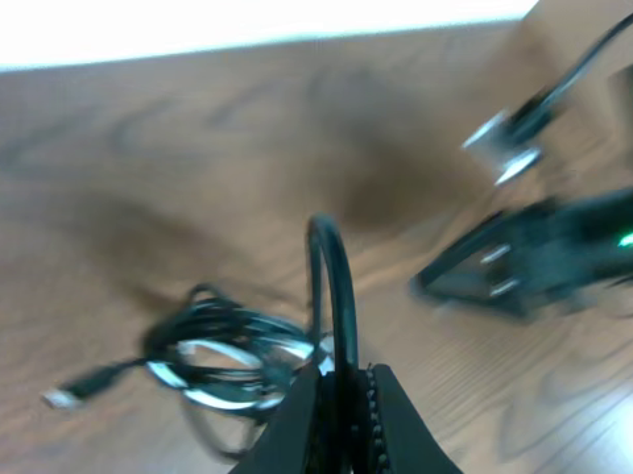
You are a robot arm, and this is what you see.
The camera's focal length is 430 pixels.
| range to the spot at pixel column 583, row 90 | 76.9cm |
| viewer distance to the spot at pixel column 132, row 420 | 34.7cm |
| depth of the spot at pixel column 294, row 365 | 40.7cm |
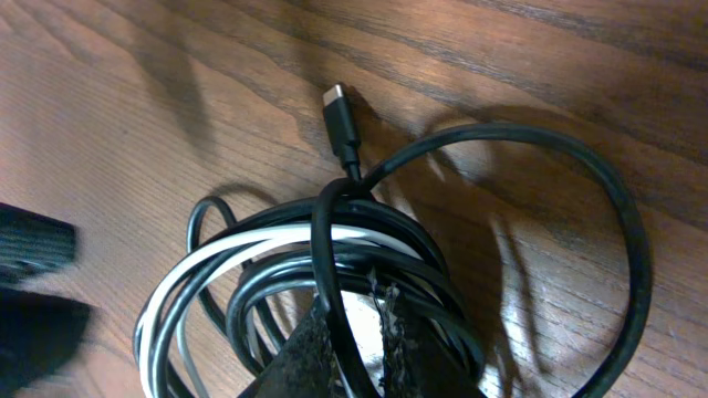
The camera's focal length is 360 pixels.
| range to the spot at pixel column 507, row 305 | 11.4cm |
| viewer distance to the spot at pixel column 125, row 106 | 19.2cm |
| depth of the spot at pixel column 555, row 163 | 10.0cm |
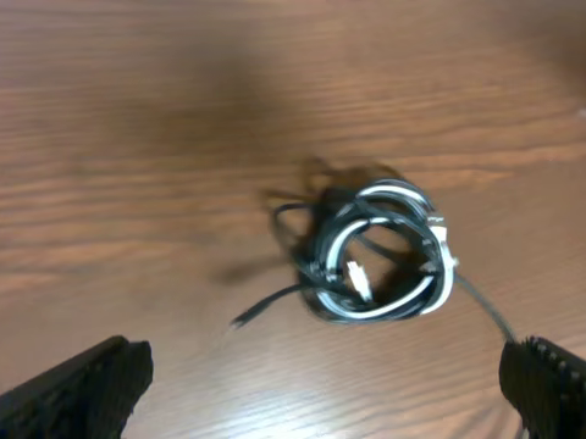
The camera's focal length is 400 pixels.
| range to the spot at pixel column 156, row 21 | 32.5cm |
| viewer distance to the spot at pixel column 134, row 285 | 28.6cm |
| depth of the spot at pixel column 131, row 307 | 28.3cm |
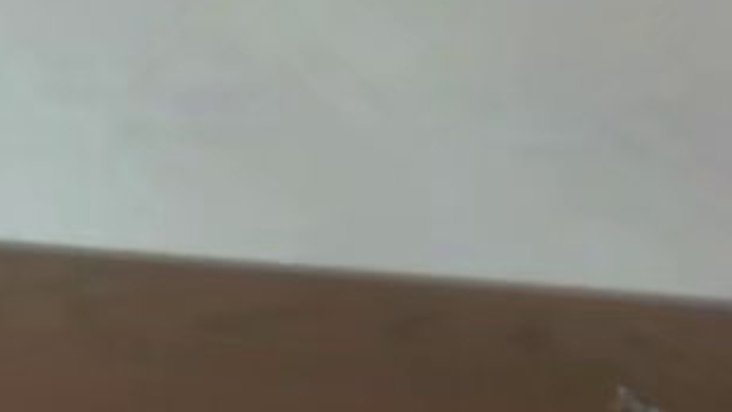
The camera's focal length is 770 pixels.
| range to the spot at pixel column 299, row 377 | 50.2cm |
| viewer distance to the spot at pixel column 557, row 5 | 57.9cm |
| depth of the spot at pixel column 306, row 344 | 54.2cm |
